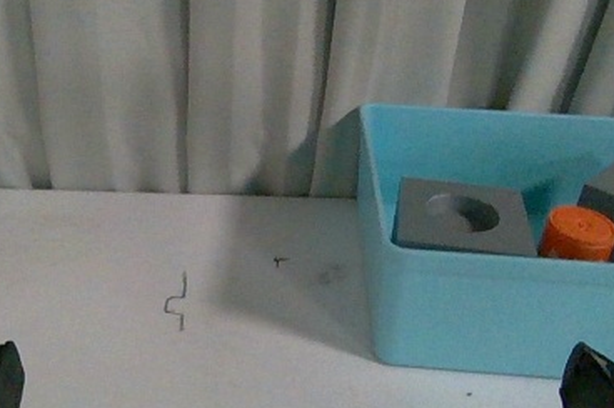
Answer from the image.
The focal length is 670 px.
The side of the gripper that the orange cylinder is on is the right.
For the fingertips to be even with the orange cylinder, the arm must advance 31.6 cm.
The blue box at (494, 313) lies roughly 37.2 cm from the fingertips.
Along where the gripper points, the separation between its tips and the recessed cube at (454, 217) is 34.6 cm.
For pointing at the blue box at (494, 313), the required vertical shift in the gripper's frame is down.
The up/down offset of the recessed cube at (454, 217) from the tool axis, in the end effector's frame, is 18.0 cm down.
